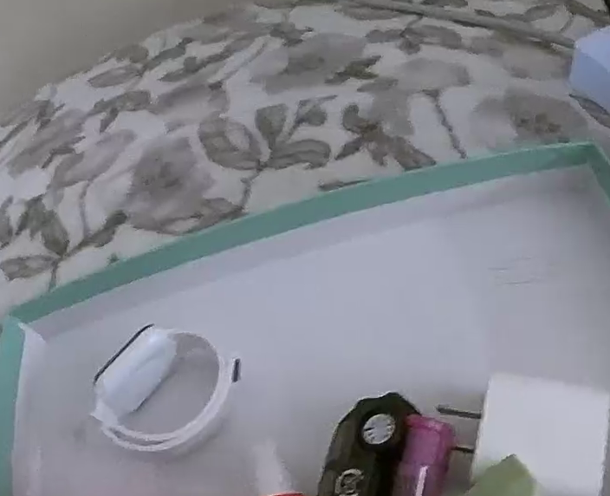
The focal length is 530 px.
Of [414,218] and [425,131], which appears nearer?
[414,218]

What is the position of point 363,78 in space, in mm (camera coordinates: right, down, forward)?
(34, -105, 315)

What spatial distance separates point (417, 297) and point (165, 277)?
0.115 metres

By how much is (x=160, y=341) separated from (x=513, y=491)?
0.141 m

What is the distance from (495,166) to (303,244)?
3.58 inches

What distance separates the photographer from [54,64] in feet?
1.563

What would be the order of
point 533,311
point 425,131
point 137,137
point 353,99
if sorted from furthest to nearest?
point 137,137, point 353,99, point 425,131, point 533,311

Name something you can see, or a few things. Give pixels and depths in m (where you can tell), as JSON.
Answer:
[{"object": "black toy car", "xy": [360, 486], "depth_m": 0.147}, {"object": "purple tube", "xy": [418, 471], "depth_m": 0.143}, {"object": "white watch band", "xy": [165, 399]}, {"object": "white charger plug", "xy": [547, 451], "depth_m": 0.141}]

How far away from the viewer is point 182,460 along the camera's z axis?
200mm

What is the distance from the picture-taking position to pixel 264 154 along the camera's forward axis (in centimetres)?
29.3

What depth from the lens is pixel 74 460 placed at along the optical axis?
0.215m

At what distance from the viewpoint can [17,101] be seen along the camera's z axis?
462 millimetres

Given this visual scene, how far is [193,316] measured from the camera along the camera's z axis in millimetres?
241

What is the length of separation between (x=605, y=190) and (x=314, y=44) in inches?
8.74

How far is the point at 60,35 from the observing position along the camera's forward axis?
1.503ft

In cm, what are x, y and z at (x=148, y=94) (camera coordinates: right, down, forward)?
(-11.5, -11.9, 37.7)

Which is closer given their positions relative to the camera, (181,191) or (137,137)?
(181,191)

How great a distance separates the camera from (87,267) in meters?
0.282
